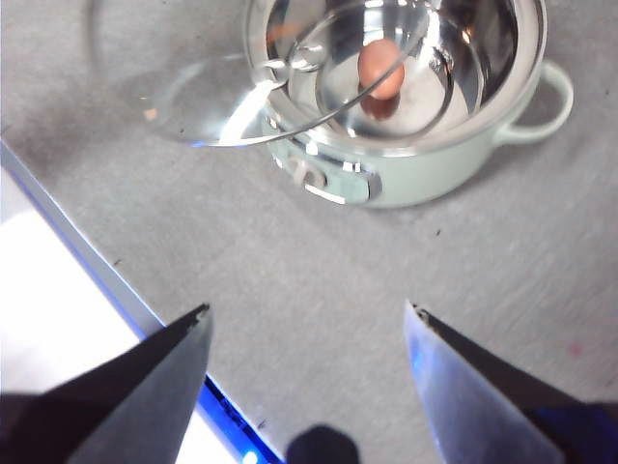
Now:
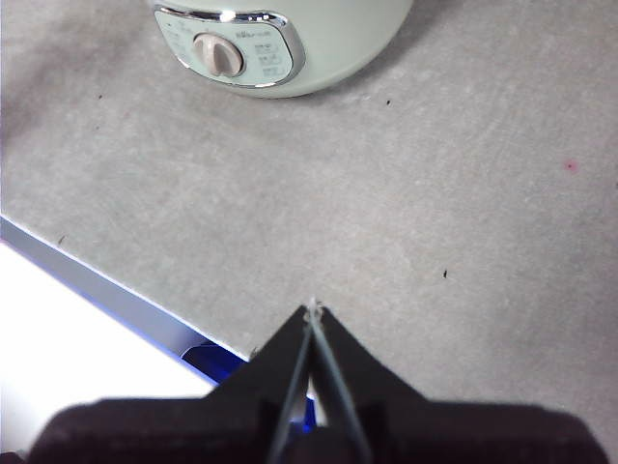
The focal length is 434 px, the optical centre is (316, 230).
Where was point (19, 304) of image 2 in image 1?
[68, 310]
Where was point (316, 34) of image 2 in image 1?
[397, 184]
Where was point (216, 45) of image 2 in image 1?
[308, 170]
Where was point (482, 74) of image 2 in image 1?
[528, 237]
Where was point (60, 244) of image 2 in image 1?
[115, 265]
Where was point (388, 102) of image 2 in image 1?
[438, 233]
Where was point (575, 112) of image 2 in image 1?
[595, 303]
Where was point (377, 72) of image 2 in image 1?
[436, 200]
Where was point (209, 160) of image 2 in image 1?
[265, 231]
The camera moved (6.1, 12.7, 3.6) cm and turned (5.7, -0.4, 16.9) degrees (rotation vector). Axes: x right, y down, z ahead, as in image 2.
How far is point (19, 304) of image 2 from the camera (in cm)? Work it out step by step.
Same point in image 1: (68, 310)
Lens distortion: small
With the camera's turn undone = (68, 310) rotated by (-5.7, 0.4, -16.9) degrees = (105, 426)
Disparity in y = 426 - 304 = 122 px
Pixels from centre = 426 - 230 = 196 px
Depth = (focal length * move down - pixels from centre * move ahead) / disparity = (434 * 12.7 - 196 * 3.6) / 122 = (5511.8 - 705.6) / 122 = 4806.2 / 122 = 39.4 cm
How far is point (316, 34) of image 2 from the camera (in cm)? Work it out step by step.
Same point in image 1: (397, 184)
Lens distortion: small
With the camera's turn undone = (397, 184) rotated by (-5.7, 0.4, -16.9) degrees = (389, 205)
Disparity in y = 205 - 34 = 171 px
Pixels from centre = 205 - 230 = -25 px
Depth = (focal length * move down - pixels from centre * move ahead) / disparity = (434 * 12.7 - (-25) * 3.6) / 171 = (5511.8 - (-90)) / 171 = 5601.8 / 171 = 32.8 cm
